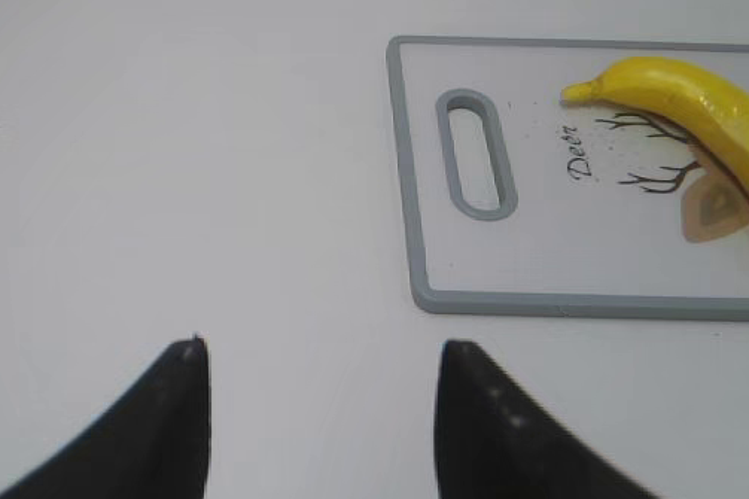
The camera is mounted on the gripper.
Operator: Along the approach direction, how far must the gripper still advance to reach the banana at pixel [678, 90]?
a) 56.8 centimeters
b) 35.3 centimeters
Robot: b)
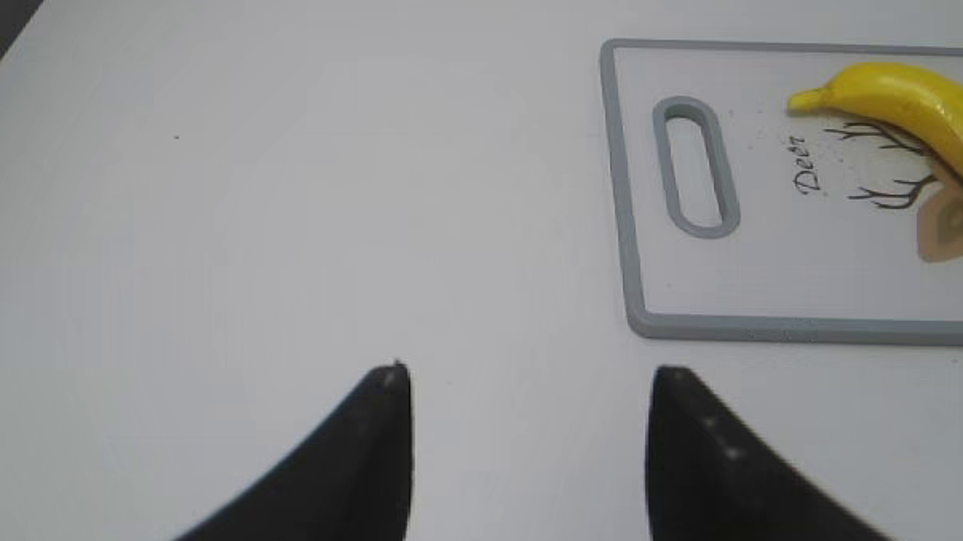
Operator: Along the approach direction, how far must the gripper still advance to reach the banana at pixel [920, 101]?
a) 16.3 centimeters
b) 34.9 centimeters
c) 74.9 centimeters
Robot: b)
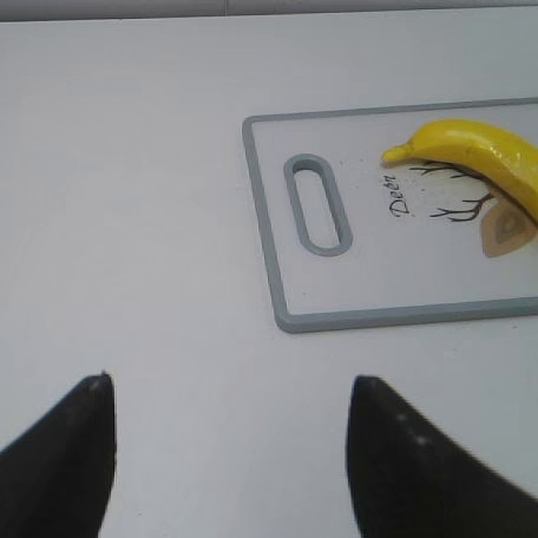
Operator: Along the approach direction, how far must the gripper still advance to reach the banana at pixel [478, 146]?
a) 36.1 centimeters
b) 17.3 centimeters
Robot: a)
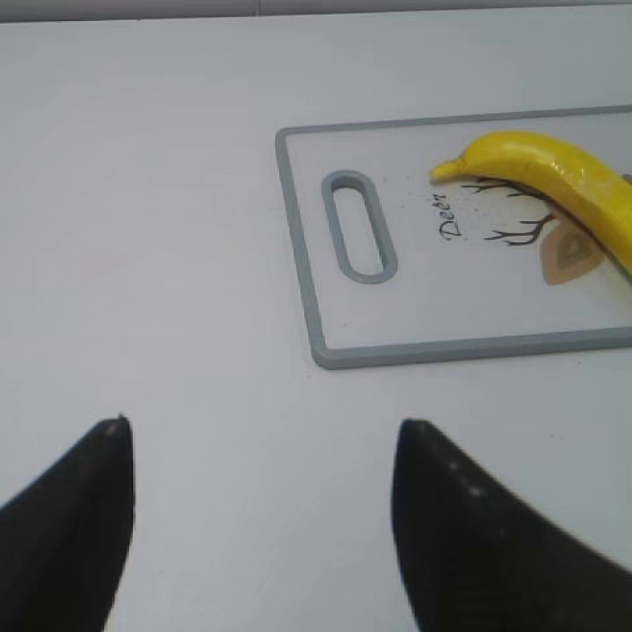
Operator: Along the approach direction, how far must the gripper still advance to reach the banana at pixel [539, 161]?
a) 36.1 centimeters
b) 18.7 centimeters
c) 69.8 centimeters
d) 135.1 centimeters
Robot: a)
